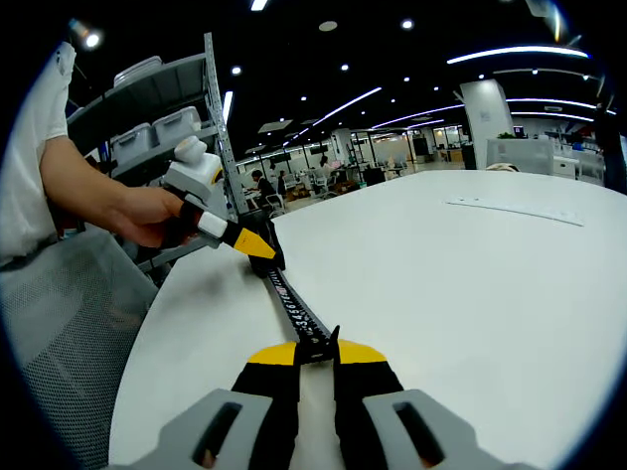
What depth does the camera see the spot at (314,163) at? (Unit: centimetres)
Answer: ~560.7cm
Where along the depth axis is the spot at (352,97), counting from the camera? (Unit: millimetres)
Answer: ~4457mm
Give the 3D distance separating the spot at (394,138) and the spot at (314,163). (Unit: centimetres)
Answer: ~241.9cm
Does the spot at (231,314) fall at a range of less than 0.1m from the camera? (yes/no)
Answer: No
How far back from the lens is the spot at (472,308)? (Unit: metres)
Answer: ~0.118m
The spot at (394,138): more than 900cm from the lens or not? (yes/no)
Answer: No
